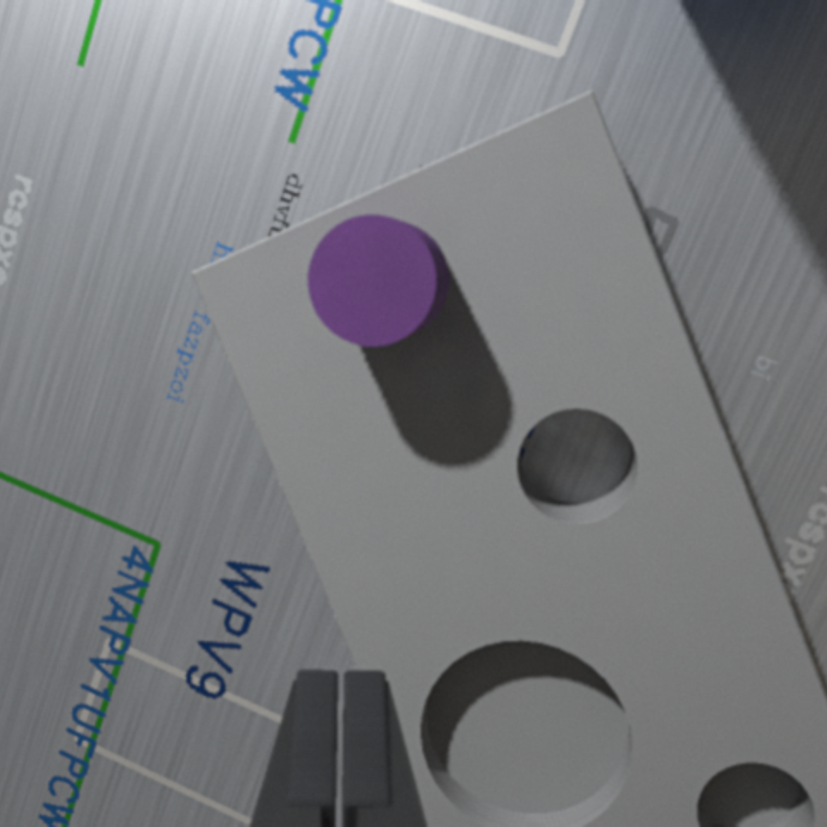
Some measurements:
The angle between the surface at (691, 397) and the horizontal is 0°.
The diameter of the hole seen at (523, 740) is 1.7 in.
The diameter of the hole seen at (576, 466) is 0.9 in.
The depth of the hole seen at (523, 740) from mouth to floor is 0.4 in.
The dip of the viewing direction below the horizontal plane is 78°.
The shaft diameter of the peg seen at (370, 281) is 0.9 in.
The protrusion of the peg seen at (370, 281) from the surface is 0.9 in.
